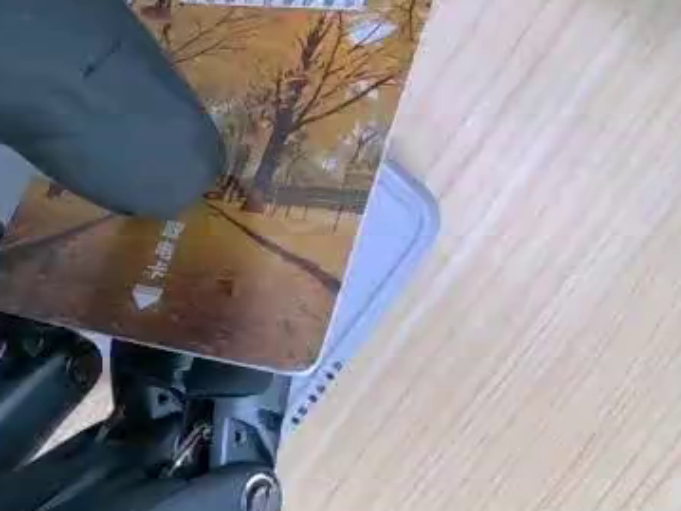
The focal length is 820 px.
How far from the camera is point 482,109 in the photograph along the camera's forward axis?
0.870 ft

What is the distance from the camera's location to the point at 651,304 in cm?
29.3

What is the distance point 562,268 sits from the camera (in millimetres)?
280

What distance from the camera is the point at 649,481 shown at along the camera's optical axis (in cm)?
30.0

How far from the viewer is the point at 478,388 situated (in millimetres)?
273

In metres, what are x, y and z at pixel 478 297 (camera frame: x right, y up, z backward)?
(0.042, -0.014, -0.270)

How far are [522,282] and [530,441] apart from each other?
54mm

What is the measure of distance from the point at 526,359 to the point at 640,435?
54mm

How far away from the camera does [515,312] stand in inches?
10.83

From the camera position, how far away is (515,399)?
27.8cm

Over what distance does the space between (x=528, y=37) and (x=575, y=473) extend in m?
0.144

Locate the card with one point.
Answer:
(253,164)

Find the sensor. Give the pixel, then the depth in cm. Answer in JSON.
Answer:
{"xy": [391, 240], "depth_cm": 22.7}

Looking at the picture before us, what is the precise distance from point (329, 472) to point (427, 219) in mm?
85

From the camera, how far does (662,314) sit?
29.5 cm

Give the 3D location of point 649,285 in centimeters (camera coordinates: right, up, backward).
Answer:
(10.0, -1.1, -29.2)
